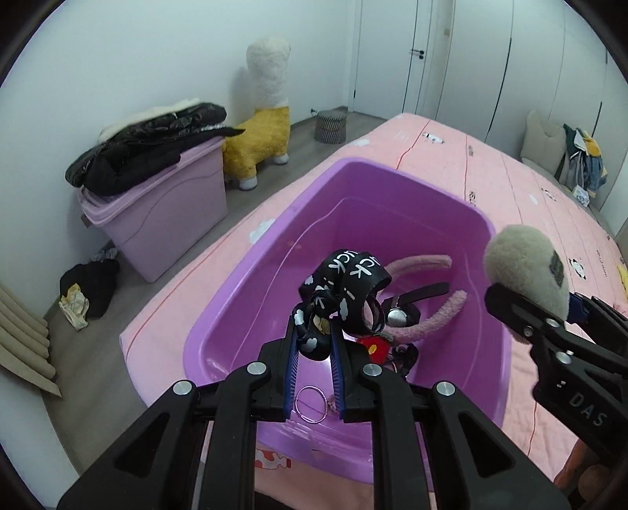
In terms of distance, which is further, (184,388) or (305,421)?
(305,421)

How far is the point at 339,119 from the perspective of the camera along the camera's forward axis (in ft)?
5.661

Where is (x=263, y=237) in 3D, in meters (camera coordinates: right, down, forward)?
(-0.045, -0.022, 0.211)

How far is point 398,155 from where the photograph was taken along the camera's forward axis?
0.753 m

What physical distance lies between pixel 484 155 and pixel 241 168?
1.355 m

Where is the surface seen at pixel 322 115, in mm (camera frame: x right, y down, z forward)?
(65, -1214, 1729)

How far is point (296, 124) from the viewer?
2.130 m

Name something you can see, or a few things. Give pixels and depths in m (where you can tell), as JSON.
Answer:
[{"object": "bed", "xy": [530, 196]}, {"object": "storage box", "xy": [165, 220], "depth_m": 0.856}]

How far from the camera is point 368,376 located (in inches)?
2.83

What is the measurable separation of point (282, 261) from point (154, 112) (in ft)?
3.590

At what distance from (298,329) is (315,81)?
2.664 m

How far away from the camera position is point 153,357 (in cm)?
30.5

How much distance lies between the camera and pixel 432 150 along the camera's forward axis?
833 millimetres

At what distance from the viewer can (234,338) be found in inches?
7.52

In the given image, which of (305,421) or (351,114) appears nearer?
(305,421)

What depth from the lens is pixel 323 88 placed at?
213.7cm

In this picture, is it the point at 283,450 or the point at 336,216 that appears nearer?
the point at 283,450

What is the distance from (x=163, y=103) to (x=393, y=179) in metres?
1.370
